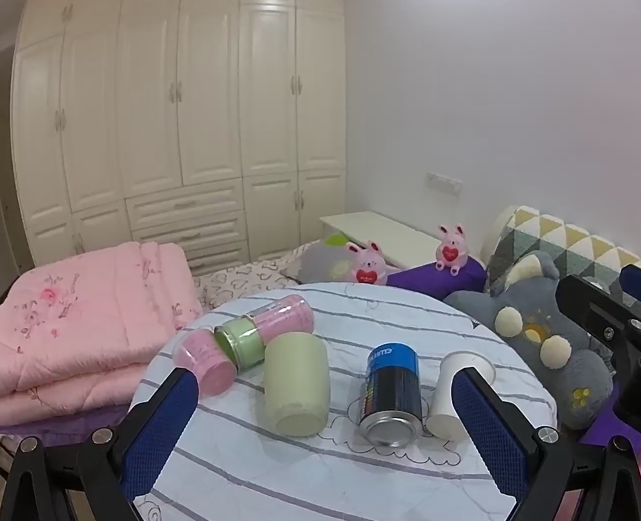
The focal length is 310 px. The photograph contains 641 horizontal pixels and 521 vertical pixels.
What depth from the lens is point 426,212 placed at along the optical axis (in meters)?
1.578

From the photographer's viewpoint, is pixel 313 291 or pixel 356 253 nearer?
pixel 313 291

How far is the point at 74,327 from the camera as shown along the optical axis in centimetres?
67.3

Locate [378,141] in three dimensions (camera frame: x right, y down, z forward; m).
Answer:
(0.363, -0.751, 1.806)

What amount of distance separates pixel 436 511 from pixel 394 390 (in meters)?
0.131

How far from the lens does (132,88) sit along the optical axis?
1.356m

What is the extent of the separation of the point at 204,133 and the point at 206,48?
576 mm

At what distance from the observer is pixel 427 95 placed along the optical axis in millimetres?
1356

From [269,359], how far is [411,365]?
6.23 inches

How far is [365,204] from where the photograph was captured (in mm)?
2098

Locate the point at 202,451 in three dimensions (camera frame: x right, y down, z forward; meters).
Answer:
(-0.125, 0.197, 0.259)

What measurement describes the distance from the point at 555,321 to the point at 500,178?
709mm

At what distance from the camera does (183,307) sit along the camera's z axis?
972mm

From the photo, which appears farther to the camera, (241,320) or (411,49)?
(411,49)

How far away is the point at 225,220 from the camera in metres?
1.953

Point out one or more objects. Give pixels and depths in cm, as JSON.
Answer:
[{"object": "tall cream wardrobe", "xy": [181, 119], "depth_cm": 158.3}, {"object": "round table", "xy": [330, 512], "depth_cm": 20.3}, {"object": "grey plush toy", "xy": [538, 338], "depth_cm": 66.1}, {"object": "pale green cup", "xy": [297, 383], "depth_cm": 28.9}, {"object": "green-lidded jar", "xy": [240, 343], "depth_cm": 36.0}, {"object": "folded pink quilt", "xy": [76, 333], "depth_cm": 65.1}]

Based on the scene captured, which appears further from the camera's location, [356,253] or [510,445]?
[356,253]

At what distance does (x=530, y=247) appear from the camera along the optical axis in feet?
2.782
